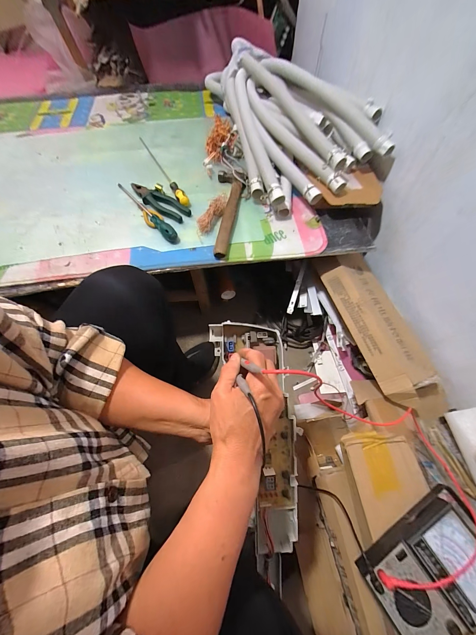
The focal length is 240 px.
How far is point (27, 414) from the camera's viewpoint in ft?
0.696

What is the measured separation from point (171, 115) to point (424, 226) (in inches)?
35.24

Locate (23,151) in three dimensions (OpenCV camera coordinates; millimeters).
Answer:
(-651, -503, 741)

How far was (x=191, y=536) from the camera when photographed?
8.30 inches

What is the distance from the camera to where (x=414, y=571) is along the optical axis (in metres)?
0.332

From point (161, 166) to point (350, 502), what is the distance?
36.64 inches

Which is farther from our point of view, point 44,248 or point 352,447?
point 44,248

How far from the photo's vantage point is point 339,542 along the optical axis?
44.7 cm

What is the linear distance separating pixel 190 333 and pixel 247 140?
59.3 centimetres

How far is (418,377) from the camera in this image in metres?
0.534

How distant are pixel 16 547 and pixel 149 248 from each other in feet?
1.717

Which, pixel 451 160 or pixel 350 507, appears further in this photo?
pixel 451 160

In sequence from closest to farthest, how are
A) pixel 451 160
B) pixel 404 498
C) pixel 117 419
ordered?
pixel 117 419
pixel 404 498
pixel 451 160

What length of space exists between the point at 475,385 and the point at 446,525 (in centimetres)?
29.2

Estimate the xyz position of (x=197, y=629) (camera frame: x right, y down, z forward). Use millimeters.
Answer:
(-31, 236, 185)

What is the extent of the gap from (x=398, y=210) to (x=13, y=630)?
0.848 meters

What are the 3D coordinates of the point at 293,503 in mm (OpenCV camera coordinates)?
(83, 277, 363)

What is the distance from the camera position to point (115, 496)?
0.794ft

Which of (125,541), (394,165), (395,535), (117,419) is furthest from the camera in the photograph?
(394,165)

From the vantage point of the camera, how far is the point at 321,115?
0.659 metres

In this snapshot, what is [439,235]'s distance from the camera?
541mm

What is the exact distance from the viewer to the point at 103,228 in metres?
0.605

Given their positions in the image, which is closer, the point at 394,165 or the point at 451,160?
the point at 451,160
